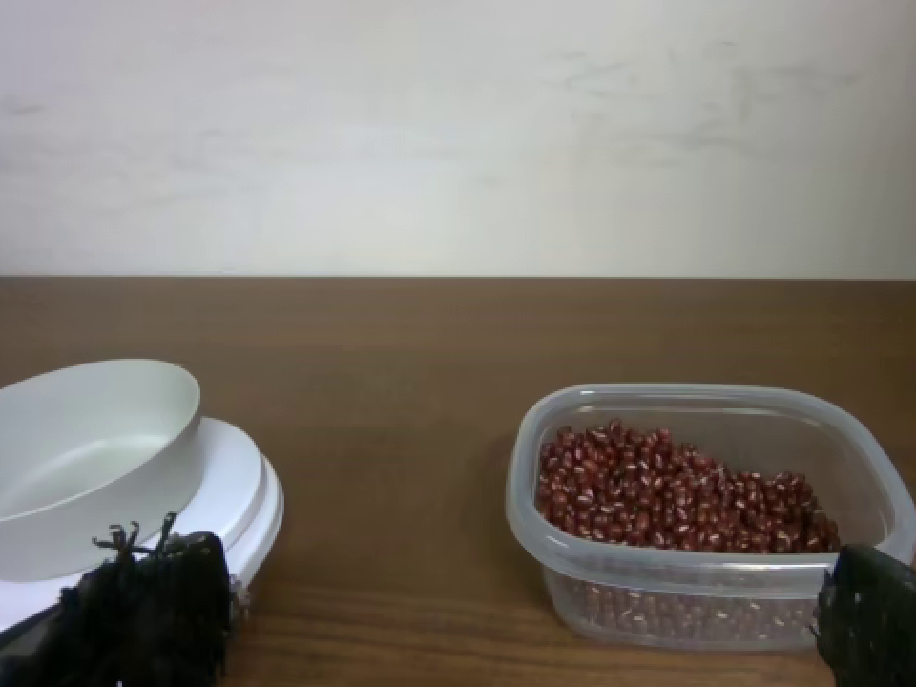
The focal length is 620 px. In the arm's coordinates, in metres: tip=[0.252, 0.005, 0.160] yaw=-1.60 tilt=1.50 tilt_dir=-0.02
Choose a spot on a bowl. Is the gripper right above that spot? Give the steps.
Bowl: at (54, 458)
Spot straight below the gripper: below the image
Error right in the image: about -0.257 m
Error up in the image: about 0.185 m
Image right, in the arm's axes = (cos(yaw), sin(yaw)) = (cos(-1.60), sin(-1.60)) = (-0.029, -1.000)
Image up, in the arm's axes = (-sin(yaw), cos(yaw)) = (1.000, -0.029)
Move = error right * image right + error up * image up = -0.257 * (-0.029, -1.000) + 0.185 * (1.000, -0.029) = (0.192, 0.252) m
New position = tip + move = (0.252, 0.005) + (0.192, 0.252) = (0.444, 0.257) m
Length of the move = sqrt(0.192^2 + 0.252^2) = 0.317 m
Lined up (within 0.02 m)? 0.317 >= 0.02, so no
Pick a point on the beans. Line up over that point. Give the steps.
Beans: at (682, 487)
Spot straight below the gripper: below the image
Error right in the image: about 0.062 m
Error up in the image: about 0.149 m
Image right, in the arm's axes = (cos(yaw), sin(yaw)) = (cos(-1.60), sin(-1.60)) = (-0.029, -1.000)
Image up, in the arm's axes = (-sin(yaw), cos(yaw)) = (1.000, -0.029)
Move = error right * image right + error up * image up = 0.062 * (-0.029, -1.000) + 0.149 * (1.000, -0.029) = (0.147, -0.066) m
New position = tip + move = (0.252, 0.005) + (0.147, -0.066) = (0.399, -0.061) m
Length of the move = sqrt(0.147^2 + (-0.066)^2) = 0.161 m
Lined up before moving (within 0.02 m)? 0.161 >= 0.02, so no
